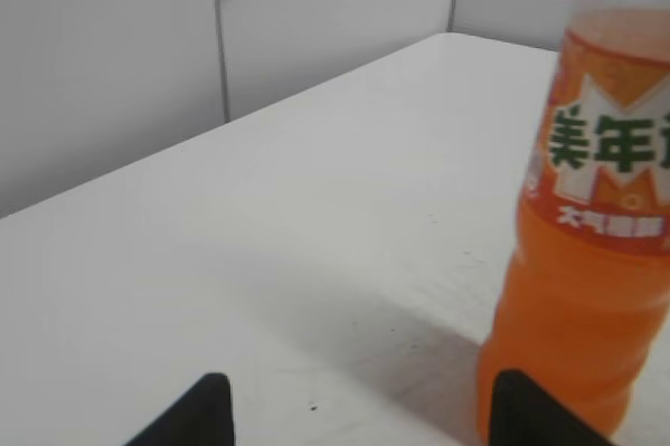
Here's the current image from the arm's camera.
From the fingertips, the distance to the label comes to 9.2 cm.
Centering the claw on the bottle means moving it 6.8 cm right and 3.5 cm up.
The remaining forward travel before the fingers are even with the bottle is 4.5 cm.
